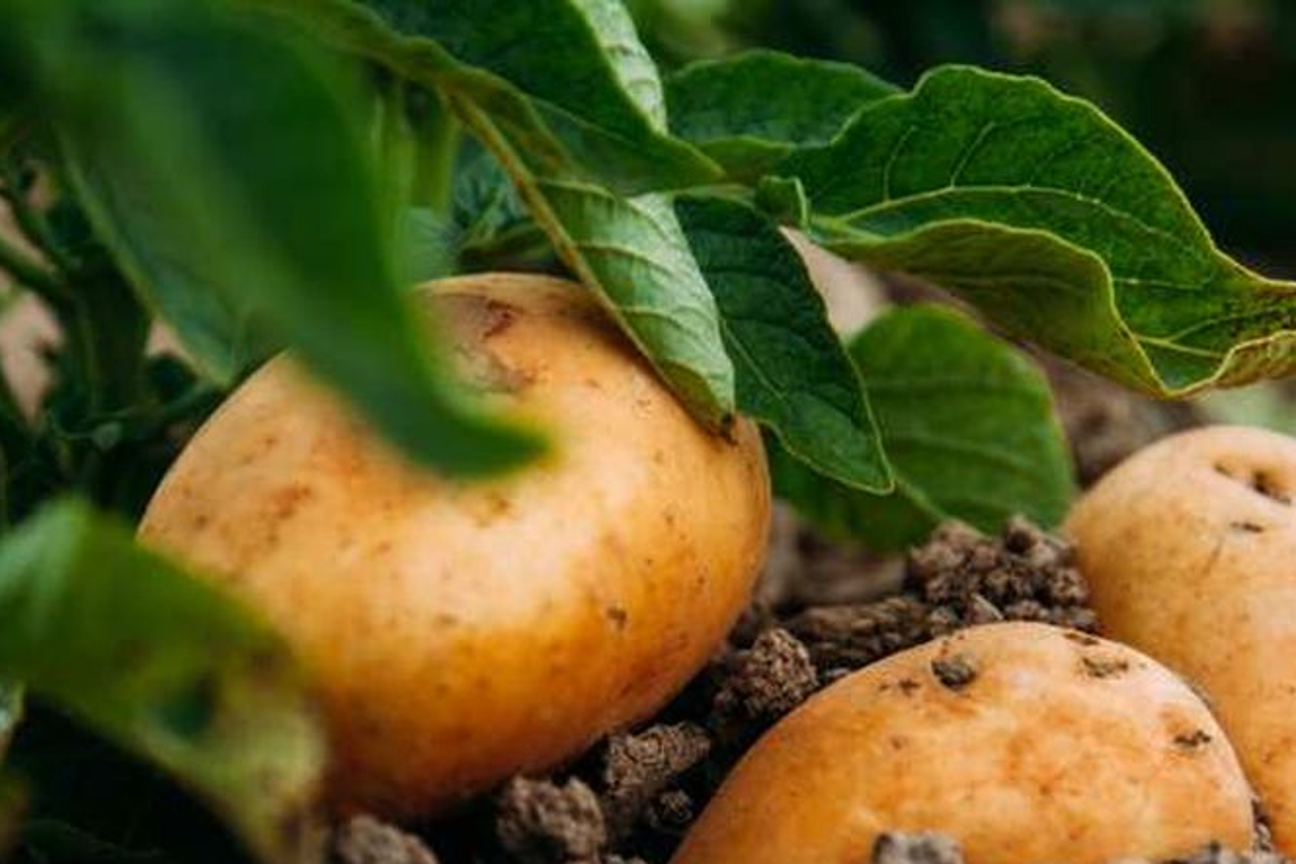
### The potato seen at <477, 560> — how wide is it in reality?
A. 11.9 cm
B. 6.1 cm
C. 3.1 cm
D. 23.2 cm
B.

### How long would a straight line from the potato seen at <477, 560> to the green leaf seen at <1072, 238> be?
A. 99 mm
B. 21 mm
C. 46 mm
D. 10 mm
A.

